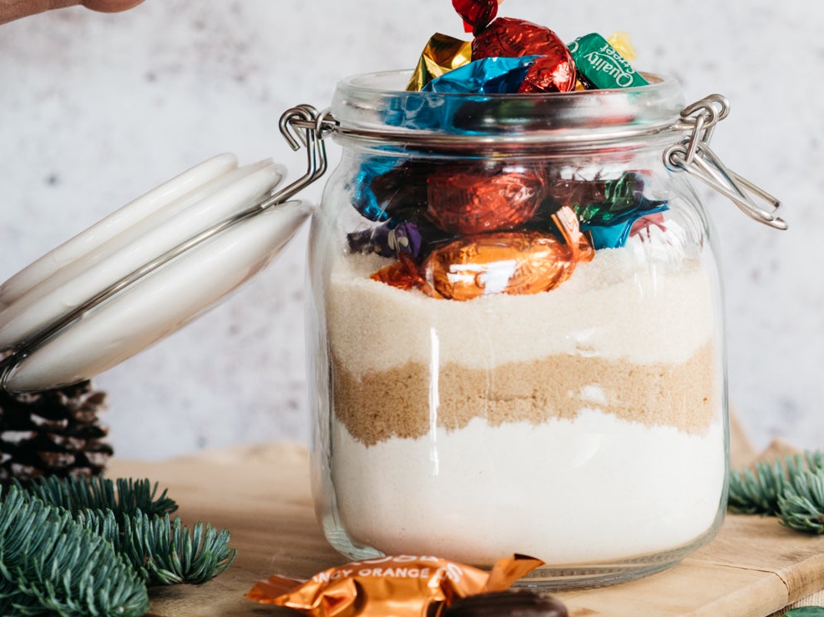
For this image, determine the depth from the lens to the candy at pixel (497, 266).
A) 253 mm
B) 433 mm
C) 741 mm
B)
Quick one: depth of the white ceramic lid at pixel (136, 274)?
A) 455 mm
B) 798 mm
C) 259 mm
A)
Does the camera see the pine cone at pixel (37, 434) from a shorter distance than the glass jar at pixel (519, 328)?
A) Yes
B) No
B)
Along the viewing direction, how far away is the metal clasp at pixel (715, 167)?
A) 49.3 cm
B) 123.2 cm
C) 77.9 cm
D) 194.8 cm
A)
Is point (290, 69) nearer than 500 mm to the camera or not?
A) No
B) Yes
A)
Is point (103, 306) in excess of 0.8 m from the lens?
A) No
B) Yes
A)
